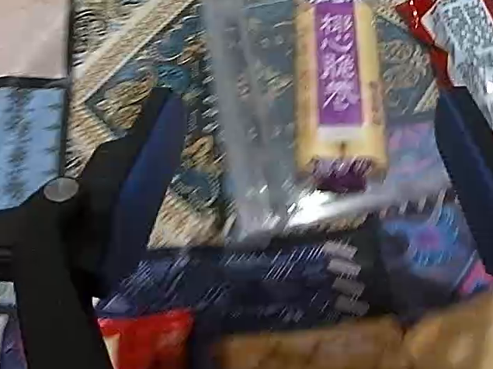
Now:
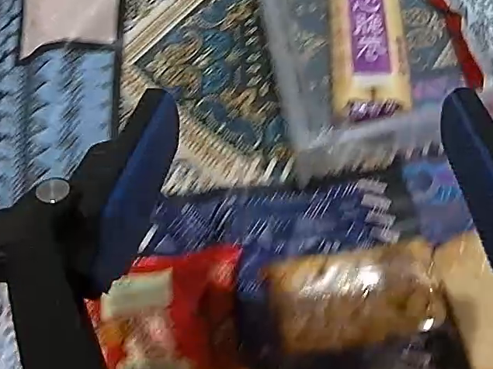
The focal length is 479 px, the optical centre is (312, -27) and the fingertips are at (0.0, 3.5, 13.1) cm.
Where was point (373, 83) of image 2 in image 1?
[341, 136]
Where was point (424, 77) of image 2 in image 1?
[403, 122]
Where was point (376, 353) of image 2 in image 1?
out of view
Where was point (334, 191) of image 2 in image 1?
[298, 253]
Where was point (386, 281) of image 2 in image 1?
[349, 361]
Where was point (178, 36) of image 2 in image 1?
[132, 72]
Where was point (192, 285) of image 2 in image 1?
[141, 352]
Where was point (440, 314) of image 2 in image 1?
out of view
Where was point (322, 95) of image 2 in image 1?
[287, 144]
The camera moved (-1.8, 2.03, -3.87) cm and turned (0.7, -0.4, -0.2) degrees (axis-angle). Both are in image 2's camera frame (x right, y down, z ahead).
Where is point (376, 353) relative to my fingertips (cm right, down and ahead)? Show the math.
Same point in image 1: out of view, so can't triangulate
Estimated depth ≈ 15.4 cm
Right of the camera ≈ 2.7 cm
Down from the camera ≈ 16.2 cm
Offset = (right, down, depth) − fingertips = (2.7, 16.2, 15.4) − (0.0, 3.5, 13.1) = (2.7, 12.7, 2.3) cm
Between the fingers? no
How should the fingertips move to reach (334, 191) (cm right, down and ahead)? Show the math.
Same point in image 1: (298, 253)
Lens distortion: too large to triangulate
Estimated depth ≈ 24.0 cm
Right of the camera ≈ 1.2 cm
Down from the camera ≈ 11.8 cm
Offset = (right, down, depth) − fingertips = (1.2, 11.8, 24.0) − (0.0, 3.5, 13.1) = (1.2, 8.3, 10.9) cm
Between the fingers? no
